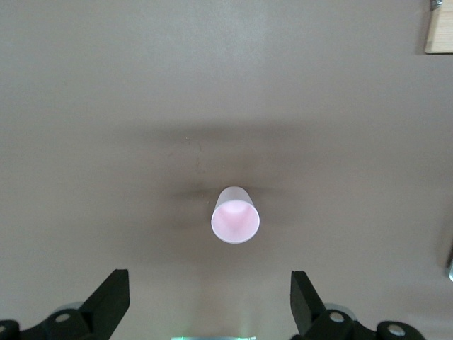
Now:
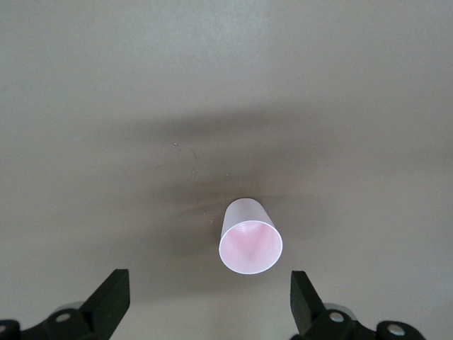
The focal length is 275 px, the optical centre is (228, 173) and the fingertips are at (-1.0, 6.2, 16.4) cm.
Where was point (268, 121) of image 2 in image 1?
[260, 129]
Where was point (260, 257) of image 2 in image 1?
[242, 231]
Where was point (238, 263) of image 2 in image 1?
[224, 233]
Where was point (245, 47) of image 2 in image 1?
[247, 71]
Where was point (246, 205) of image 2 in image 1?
[236, 191]
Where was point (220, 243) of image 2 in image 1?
[212, 217]
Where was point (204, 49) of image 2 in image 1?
[216, 70]
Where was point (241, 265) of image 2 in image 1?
[226, 235]
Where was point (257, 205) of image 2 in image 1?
[245, 193]
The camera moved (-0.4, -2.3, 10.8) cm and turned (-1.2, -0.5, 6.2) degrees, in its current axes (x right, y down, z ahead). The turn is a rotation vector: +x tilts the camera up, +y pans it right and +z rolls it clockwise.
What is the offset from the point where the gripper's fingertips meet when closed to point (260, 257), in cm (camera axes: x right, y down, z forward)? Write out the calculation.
Match in image 1: (242, 231)
Lens distortion: small
Corrected for the turn = (242, 231) rotated by (1.2, 0.5, -6.2) degrees = (250, 223)
Parallax in y = 223 - 257 = -34 px
Pixels from centre = 223 - 173 = 50 px
Depth = (focal length · move down - pixels from centre · move ahead) / parallax = (275 · (-2.3) - 50 · 10.8) / (-34) = (-632.5 - 540) / (-34) = -1172.5 / (-34) = 34.5 cm
Right of the camera = (x - centre x) · depth / focal length = (260 - 228) · 34.5 / 275 = 4.0 cm
Down from the camera = (y - centre y) · depth / focal length = (257 - 173) · 34.5 / 275 = 10.5 cm
Offset = (right, down, depth) - fingertips = (4.0, 10.5, 34.5) - (-1.0, 6.2, 16.4) = (5.0, 4.3, 18.1) cm
Between the fingers? no
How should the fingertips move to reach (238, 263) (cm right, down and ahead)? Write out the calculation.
Match in image 1: (224, 233)
Lens distortion: small
Corrected for the turn = (224, 233) rotated by (1.2, 0.5, -6.2) degrees = (233, 227)
Parallax in y = 227 - 263 = -36 px
Pixels from centre = 227 - 173 = 54 px
Depth = (focal length · move down - pixels from centre · move ahead) / parallax = (275 · (-2.3) - 54 · 10.8) / (-36) = (-632.5 - 583.2) / (-36) = -1215.7 / (-36) = 33.8 cm
Right of the camera = (x - centre x) · depth / focal length = (238 - 228) · 33.8 / 275 = 1.2 cm
Down from the camera = (y - centre y) · depth / focal length = (263 - 173) · 33.8 / 275 = 11.1 cm
Offset = (right, down, depth) - fingertips = (1.2, 11.1, 33.8) - (-1.0, 6.2, 16.4) = (2.2, 4.9, 17.4) cm
Between the fingers? no
